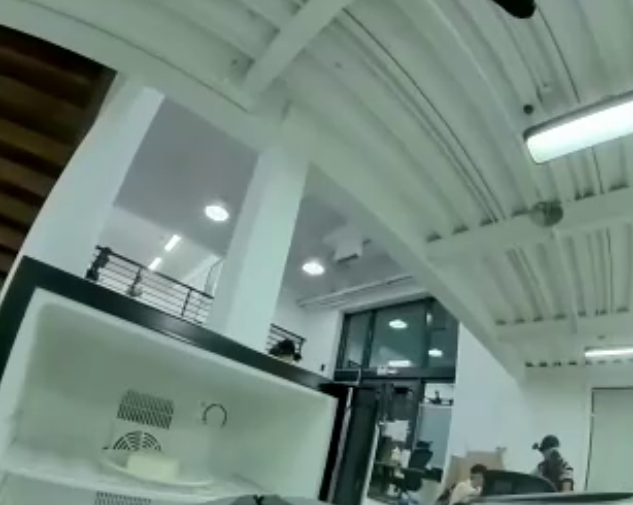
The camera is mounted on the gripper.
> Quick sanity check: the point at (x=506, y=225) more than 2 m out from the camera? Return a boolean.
true
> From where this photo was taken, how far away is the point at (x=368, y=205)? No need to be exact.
about 3.6 m
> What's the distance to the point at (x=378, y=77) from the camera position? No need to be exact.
about 2.8 m
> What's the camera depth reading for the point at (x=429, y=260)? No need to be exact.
about 4.2 m
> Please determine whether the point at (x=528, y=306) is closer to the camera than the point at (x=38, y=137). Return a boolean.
false
